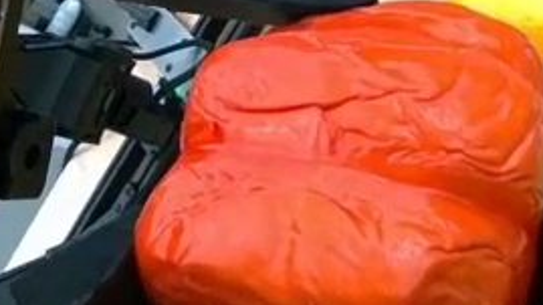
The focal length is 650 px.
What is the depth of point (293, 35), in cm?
9.8
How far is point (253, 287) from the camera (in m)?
0.078
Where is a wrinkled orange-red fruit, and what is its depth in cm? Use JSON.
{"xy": [338, 227], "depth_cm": 7.8}
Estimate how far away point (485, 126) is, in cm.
8.4
